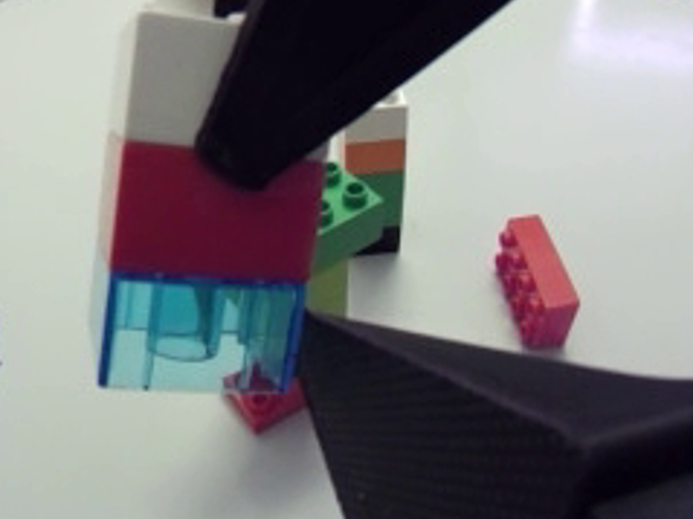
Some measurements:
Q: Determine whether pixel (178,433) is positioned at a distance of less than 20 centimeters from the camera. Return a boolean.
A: false
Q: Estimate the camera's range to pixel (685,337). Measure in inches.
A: 12.7 inches
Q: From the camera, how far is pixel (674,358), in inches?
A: 12.4 inches
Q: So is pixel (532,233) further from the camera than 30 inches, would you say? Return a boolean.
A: false
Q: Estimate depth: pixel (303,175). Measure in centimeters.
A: 10.0 centimeters
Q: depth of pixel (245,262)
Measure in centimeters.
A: 10.0 centimeters
